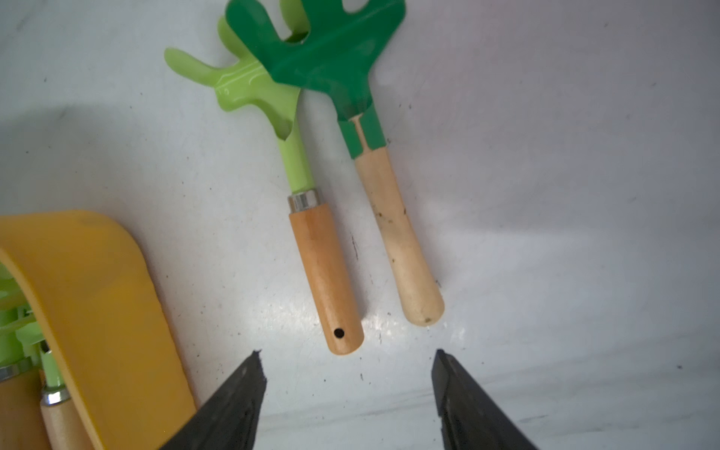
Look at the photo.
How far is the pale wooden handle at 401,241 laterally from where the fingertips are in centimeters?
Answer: Right 2.3 centimetres
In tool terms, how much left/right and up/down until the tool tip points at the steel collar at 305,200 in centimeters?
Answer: Left 2.5 centimetres, up 4.1 centimetres
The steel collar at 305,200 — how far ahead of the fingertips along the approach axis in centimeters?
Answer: 5.7 centimetres
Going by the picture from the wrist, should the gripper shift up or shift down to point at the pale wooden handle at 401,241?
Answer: Up
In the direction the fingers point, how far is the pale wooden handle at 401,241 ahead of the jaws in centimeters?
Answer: 4.5 centimetres
